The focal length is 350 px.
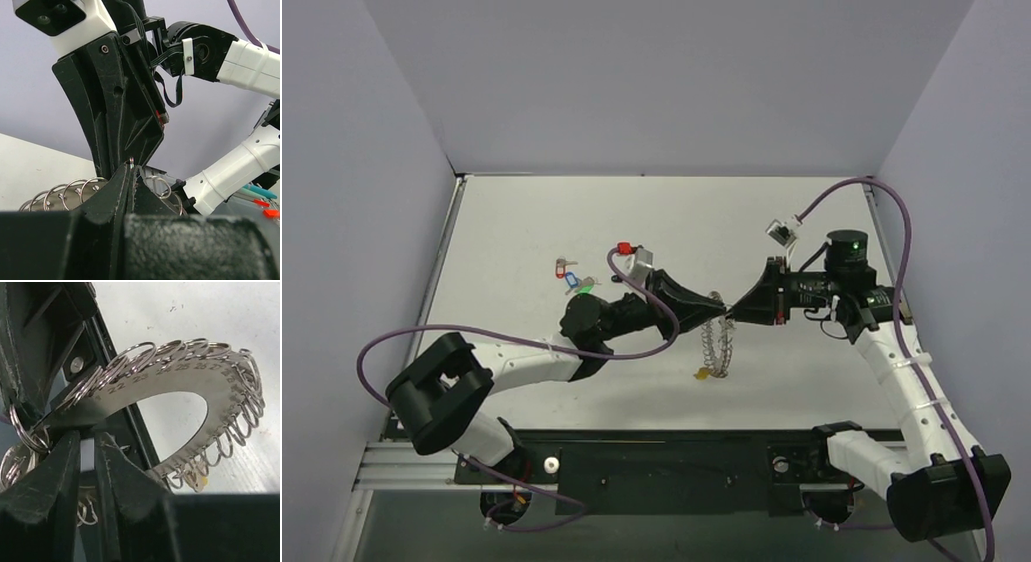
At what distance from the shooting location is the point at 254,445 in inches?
15.26

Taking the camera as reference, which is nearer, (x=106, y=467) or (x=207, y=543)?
(x=207, y=543)

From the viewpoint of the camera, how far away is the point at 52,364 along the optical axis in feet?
0.535

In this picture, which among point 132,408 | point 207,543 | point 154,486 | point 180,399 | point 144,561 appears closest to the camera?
point 207,543

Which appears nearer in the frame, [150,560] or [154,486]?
[150,560]

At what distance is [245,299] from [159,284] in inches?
5.76

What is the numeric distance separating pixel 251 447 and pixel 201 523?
37.2 cm

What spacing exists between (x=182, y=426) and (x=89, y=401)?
30.0 cm

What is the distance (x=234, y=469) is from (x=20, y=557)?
36.5 centimetres

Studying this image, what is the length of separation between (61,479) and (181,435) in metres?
0.361

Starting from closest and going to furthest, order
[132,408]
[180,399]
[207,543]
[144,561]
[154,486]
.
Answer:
[207,543]
[144,561]
[154,486]
[180,399]
[132,408]

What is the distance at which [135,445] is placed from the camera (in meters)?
0.486

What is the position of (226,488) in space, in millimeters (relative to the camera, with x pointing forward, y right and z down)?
(396, 90, 70)

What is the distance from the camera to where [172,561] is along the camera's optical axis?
3.9 centimetres

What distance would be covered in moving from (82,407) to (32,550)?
4.33 inches

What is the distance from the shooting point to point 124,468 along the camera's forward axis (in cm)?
10.0

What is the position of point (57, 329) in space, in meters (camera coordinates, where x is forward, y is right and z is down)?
(0.176, -0.042, -0.048)

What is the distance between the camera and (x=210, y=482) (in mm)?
409

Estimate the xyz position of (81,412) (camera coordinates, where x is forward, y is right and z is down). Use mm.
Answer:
(158, -27, -4)

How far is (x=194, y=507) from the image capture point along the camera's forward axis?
3.5cm

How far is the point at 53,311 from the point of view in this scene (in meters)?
0.172

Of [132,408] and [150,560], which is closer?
[150,560]

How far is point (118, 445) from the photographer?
50.3 centimetres
